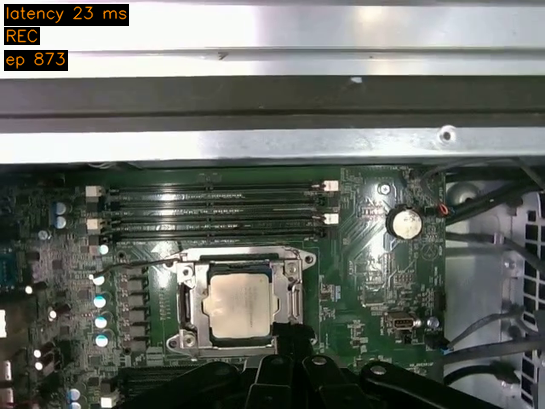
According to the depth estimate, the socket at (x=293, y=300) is 22.9 centimeters from the camera.
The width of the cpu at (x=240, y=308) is 4.5 centimeters.
